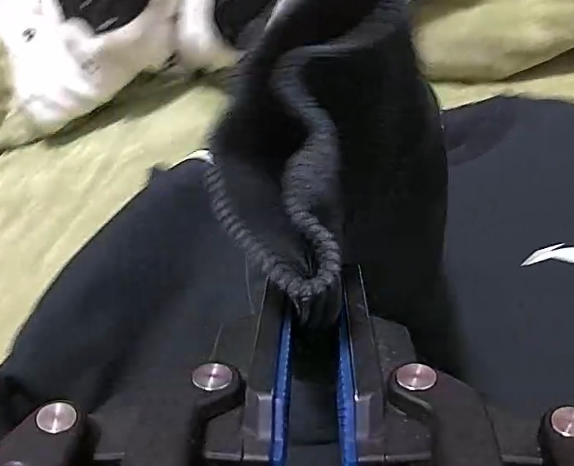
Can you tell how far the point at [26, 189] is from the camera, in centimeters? roughly 57.9 centimeters
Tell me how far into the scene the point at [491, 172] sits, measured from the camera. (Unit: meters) roughly 0.349 meters
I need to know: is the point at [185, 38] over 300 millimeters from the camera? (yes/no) yes
